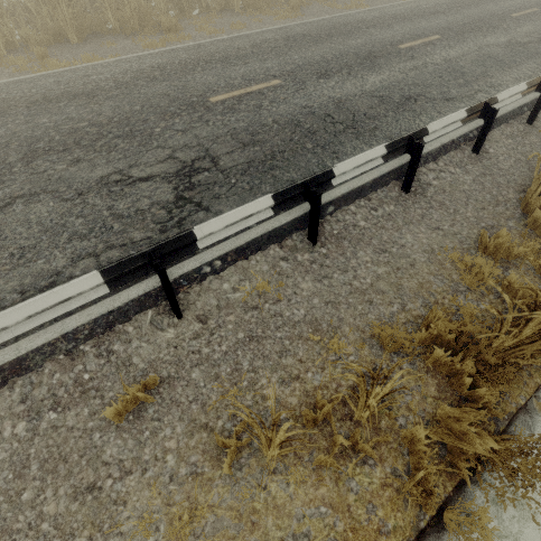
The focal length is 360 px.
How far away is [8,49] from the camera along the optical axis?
9.94 meters

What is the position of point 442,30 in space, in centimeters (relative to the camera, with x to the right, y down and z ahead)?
(529, -733, 1039)

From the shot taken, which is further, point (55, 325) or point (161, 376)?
point (55, 325)

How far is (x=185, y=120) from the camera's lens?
6.79m

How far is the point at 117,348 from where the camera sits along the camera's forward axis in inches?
158

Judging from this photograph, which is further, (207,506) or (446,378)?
(446,378)

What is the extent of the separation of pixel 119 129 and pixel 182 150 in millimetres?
1382

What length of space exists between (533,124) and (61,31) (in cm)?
1248

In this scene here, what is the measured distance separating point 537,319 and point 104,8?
44.6ft

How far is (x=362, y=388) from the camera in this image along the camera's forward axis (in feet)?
9.48

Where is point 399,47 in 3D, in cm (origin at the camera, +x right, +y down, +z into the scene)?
(354, -610, 940)

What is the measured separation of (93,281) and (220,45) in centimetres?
871

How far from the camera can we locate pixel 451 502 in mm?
3205

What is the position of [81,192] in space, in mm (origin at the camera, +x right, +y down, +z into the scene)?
(-2742, -1154, 5434)

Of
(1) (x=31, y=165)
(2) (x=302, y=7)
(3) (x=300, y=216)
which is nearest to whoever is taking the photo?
(3) (x=300, y=216)

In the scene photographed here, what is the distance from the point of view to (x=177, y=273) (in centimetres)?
452

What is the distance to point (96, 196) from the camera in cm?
537

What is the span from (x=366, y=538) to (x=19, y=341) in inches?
151

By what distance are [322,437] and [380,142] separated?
17.0 feet

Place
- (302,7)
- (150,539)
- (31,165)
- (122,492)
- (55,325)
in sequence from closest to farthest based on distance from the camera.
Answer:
(150,539)
(122,492)
(55,325)
(31,165)
(302,7)

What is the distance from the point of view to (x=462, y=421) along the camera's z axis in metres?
3.18

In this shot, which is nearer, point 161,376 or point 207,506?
point 207,506

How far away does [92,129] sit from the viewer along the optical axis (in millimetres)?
6576
